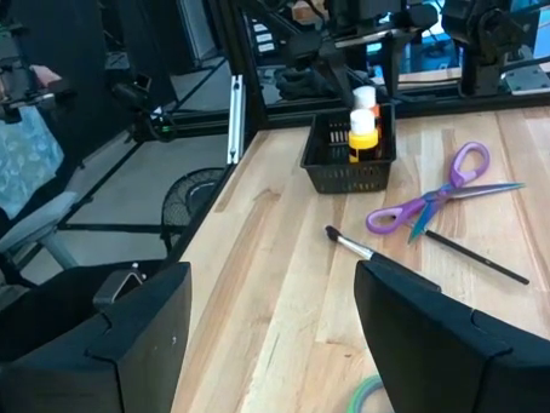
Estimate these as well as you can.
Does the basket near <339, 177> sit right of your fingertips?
yes
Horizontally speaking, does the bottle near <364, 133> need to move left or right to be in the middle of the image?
left
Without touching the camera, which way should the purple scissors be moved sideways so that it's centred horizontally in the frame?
left
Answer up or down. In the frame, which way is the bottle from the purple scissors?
up
